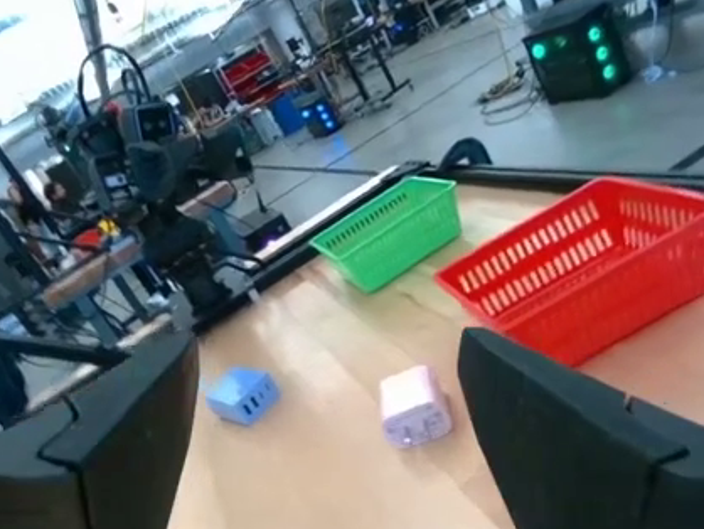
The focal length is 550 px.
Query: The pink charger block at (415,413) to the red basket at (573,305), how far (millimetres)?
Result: ~116 mm
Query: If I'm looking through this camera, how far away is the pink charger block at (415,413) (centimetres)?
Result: ~35.0 cm
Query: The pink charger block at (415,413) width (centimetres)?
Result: ~4.1 cm
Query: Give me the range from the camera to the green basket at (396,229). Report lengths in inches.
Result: ~22.8 in
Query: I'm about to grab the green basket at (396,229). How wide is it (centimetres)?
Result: ~14.7 cm
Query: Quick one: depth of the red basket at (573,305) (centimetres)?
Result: ~31.8 cm
